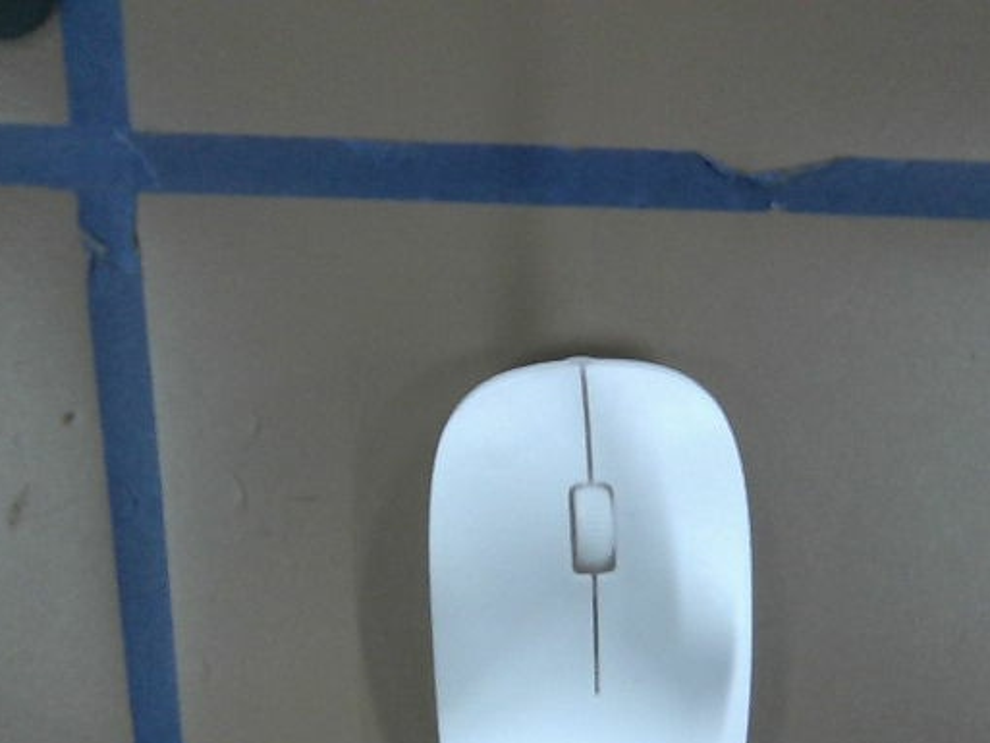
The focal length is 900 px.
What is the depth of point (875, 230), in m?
0.16
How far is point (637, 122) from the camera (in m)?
0.15
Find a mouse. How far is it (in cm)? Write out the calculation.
Pixel: (591, 529)
Opposite edges: (431, 621), (751, 621)
Size in pixels = 751 - 431 = 320 px
Real size ≈ 5.8 cm
Distance from the camera = focal length · real size / size in pixels = 900 · 5.8 / 320 = 16.3 cm
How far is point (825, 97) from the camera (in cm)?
15.5
